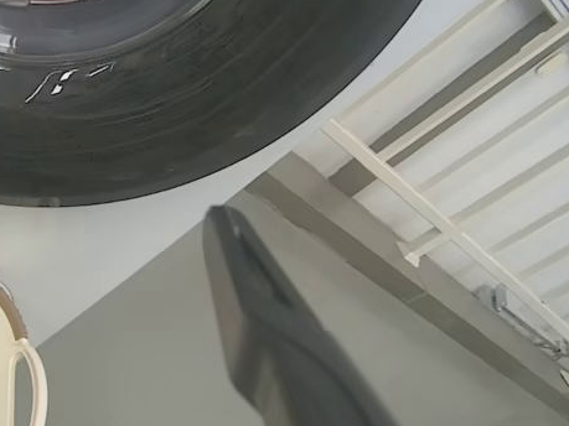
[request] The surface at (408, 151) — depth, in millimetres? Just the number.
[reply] 1555
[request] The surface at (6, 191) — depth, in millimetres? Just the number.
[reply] 381
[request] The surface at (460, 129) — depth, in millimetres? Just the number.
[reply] 1542
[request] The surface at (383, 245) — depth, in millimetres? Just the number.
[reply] 1651
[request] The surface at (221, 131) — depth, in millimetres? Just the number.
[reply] 392
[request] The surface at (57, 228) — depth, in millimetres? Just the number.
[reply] 486
